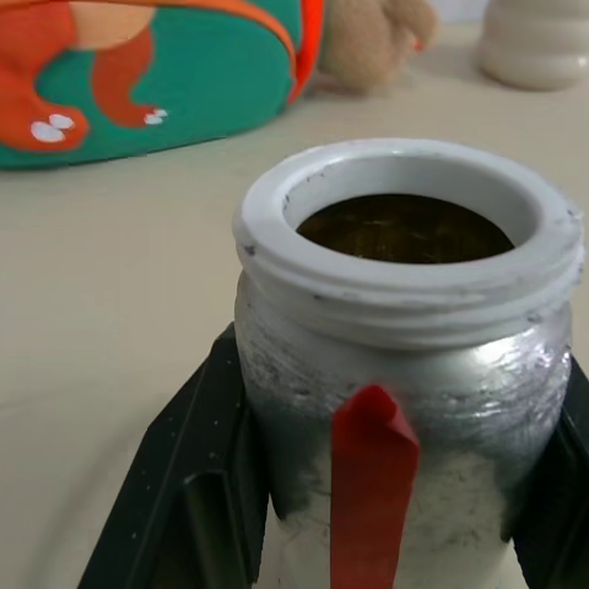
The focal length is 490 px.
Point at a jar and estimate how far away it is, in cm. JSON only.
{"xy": [464, 338], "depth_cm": 5.3}
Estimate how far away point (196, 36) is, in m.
0.271
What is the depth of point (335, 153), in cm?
7.0
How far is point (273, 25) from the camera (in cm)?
28.7
